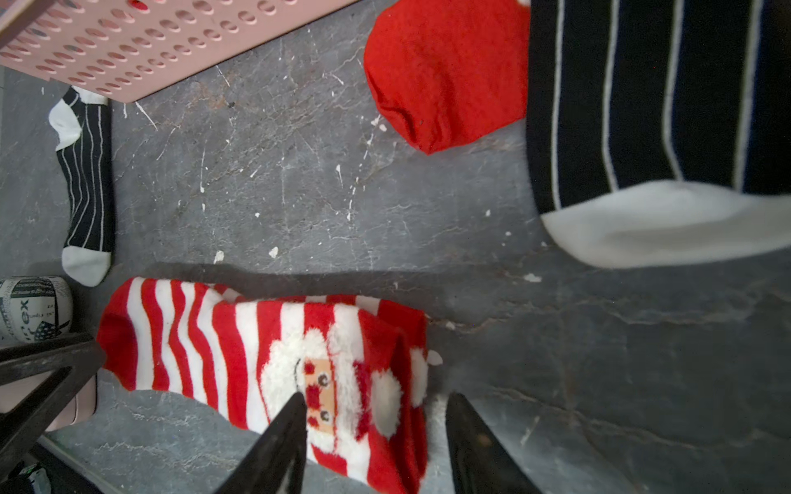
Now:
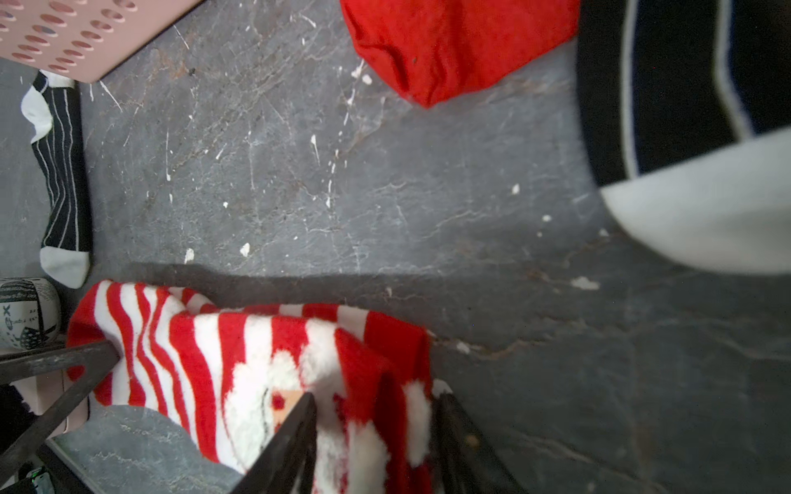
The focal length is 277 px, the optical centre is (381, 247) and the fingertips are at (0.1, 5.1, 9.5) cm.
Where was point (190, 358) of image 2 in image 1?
[227, 340]
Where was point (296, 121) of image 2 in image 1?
[324, 152]
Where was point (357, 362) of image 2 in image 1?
[375, 334]
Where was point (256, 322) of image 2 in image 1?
[291, 307]
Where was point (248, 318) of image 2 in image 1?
[284, 304]
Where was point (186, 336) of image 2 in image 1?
[227, 320]
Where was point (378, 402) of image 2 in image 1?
[392, 358]
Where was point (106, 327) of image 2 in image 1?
[137, 319]
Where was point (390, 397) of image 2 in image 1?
[400, 358]
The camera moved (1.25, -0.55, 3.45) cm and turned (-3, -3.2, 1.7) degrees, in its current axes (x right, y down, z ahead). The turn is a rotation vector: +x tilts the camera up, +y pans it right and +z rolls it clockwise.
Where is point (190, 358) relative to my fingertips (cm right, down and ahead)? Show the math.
In image 1: (227, 340)
Lens distortion: small
Without the rotation = (227, 340) rotated by (3, 3.2, -1.7) degrees = (251, 326)
Parallax in x = 251 − 190 = 61 px
Pixels from centre = 251 − 381 = -130 px
Depth = (focal length × move right − pixels from centre × move ahead) ÷ parallax = (277 × 1.25 − (-130) × 3.45) ÷ 61 = (346.25 − (-448.5)) ÷ 61 = 794.75 ÷ 61 = 13.0 cm
Right of the camera ≈ -8.9 cm
Down from the camera ≈ 4.9 cm
Offset = (right, down, depth) − fingertips = (-8.9, 4.9, 13.0) − (0.1, 5.1, 9.5) = (-9.0, -0.2, 3.5) cm
Between the fingers? no
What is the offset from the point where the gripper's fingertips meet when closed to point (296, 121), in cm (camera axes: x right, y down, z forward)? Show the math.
In image 1: (324, 152)
Lens distortion: small
Without the rotation = (324, 152) rotated by (3, 3.2, -1.7) degrees = (336, 138)
Parallax in x = 336 − 296 = 40 px
Pixels from centre = 336 − 381 = -45 px
Depth = (focal length × move right − pixels from centre × move ahead) ÷ parallax = (277 × 1.25 − (-45) × 3.45) ÷ 40 = (346.25 − (-155.25)) ÷ 40 = 501.5 ÷ 40 = 12.5 cm
Right of the camera ≈ -3.8 cm
Down from the camera ≈ -5.3 cm
Offset = (right, down, depth) − fingertips = (-3.8, -5.3, 12.5) − (0.1, 5.1, 9.5) = (-3.9, -10.4, 3.0) cm
Between the fingers? no
